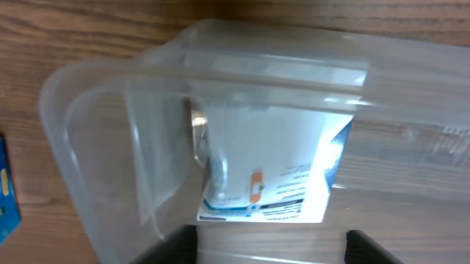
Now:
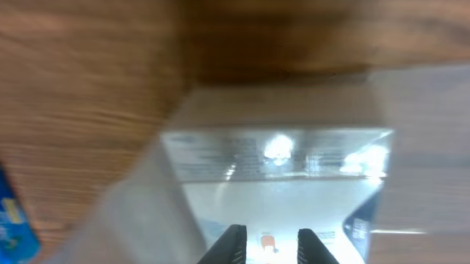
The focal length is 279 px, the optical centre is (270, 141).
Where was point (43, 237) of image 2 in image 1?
[24, 212]
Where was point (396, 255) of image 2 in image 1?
[340, 230]
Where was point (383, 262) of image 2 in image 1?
[330, 237]
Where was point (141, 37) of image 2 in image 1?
[154, 39]
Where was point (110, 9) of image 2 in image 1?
[134, 17]
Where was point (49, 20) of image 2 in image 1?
[82, 20]
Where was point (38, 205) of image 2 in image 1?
[28, 178]
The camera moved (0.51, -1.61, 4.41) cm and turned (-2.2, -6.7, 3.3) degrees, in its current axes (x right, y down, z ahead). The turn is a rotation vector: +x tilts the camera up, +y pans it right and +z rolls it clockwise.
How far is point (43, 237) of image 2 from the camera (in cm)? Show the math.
In image 1: (24, 212)
Lens distortion: small
Corrected for the turn = (24, 212) rotated by (2.2, 6.7, -3.3) degrees = (82, 207)
Disparity in x = 82 - 43 = 39 px
Pixels from centre = 82 - 270 = -188 px
Depth = (focal length · move right - pixels from centre · move ahead) / disparity = (279 · 0.51 - (-188) · 4.41) / 39 = (142.29 - (-829.08)) / 39 = 971.37 / 39 = 24.9 cm
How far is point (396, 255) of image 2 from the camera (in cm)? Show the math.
In image 1: (340, 230)
Lens distortion: small
Corrected for the turn = (340, 230) rotated by (2.2, 6.7, -3.3) degrees = (380, 216)
Disparity in y = 216 - 255 = -39 px
Pixels from centre = 216 - 141 = 75 px
Depth = (focal length · move down - pixels from centre · move ahead) / disparity = (279 · (-1.61) - 75 · 4.41) / (-39) = (-449.19 - 330.75) / (-39) = -779.94 / (-39) = 20.0 cm
